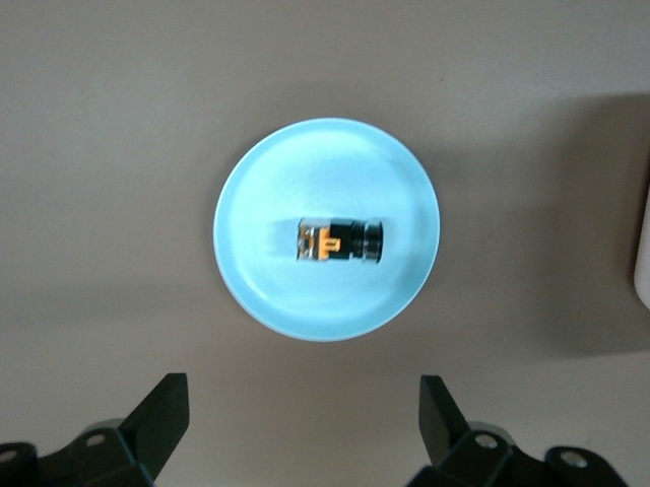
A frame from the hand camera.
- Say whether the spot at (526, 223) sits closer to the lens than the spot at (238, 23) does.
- No
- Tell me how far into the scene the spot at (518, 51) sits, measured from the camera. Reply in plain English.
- The distance from the camera to the spot at (518, 51) is 0.322 metres.
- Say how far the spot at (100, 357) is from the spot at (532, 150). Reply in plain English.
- The spot at (100, 357) and the spot at (532, 150) are 0.425 metres apart.
